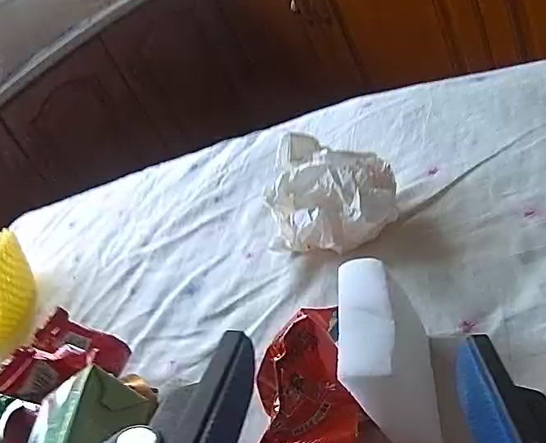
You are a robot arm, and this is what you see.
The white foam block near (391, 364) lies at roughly 156 mm from the camera.
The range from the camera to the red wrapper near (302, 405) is 186 mm.
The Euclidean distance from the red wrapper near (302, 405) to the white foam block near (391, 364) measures 47 mm.
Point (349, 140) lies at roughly 374 mm from the camera.
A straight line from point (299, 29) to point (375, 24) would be 274 mm long.
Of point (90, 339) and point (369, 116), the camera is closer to point (90, 339).
